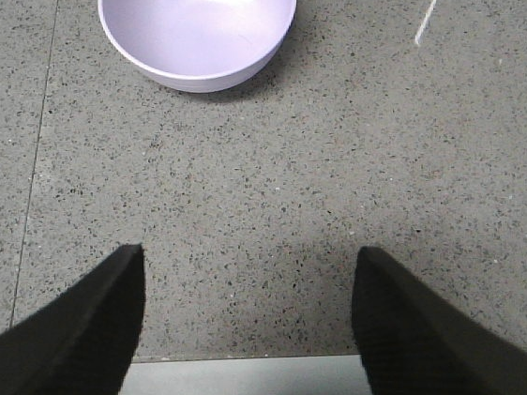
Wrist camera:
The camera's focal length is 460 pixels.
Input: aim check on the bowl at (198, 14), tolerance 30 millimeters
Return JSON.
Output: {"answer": false}
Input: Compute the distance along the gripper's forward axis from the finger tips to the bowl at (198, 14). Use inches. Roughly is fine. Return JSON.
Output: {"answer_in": 11}
